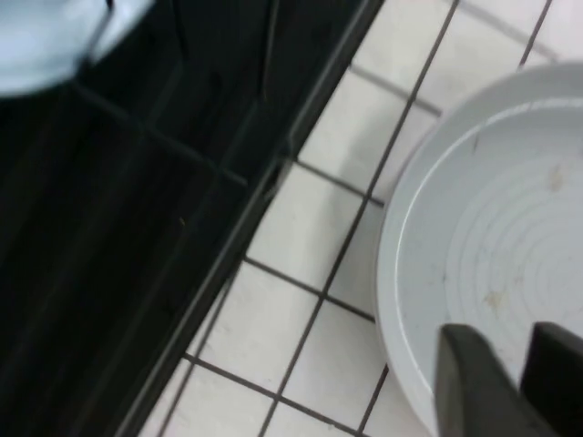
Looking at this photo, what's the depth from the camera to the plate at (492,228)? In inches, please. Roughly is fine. That's 10 inches.
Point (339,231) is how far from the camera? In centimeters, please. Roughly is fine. The camera is 24 centimeters from point (339,231).
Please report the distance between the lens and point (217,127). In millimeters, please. Depth: 233 millimeters.
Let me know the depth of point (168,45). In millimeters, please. The camera is 234 millimeters from point (168,45).
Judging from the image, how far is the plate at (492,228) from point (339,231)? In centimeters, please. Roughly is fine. The distance is about 7 centimeters.
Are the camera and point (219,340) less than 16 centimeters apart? nope
